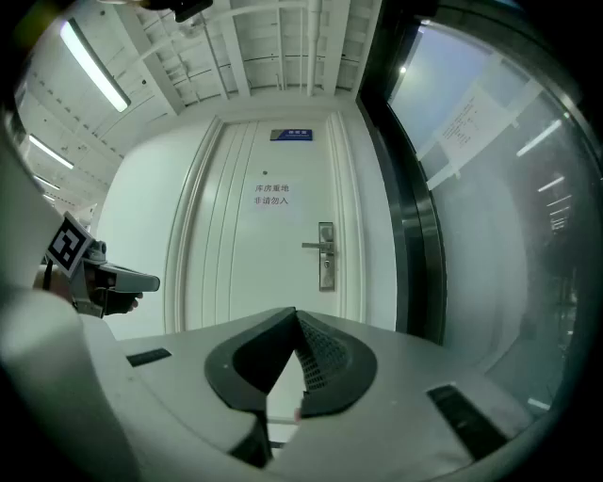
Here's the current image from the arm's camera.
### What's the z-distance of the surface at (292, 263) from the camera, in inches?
About 26.6 in.

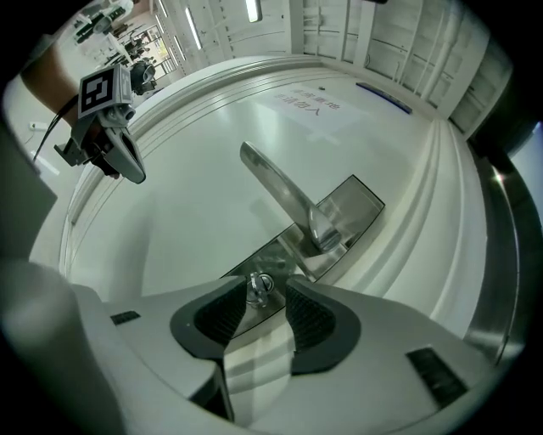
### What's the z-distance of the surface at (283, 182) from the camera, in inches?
About 4.2 in.

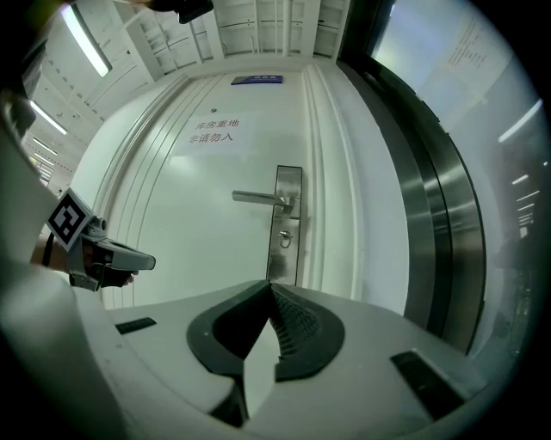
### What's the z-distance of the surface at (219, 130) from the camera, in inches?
About 16.4 in.

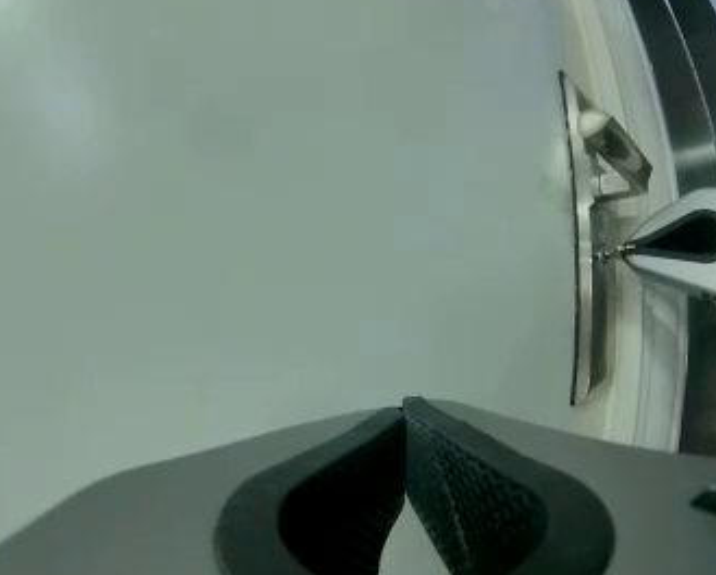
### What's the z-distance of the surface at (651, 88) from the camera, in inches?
About 11.9 in.

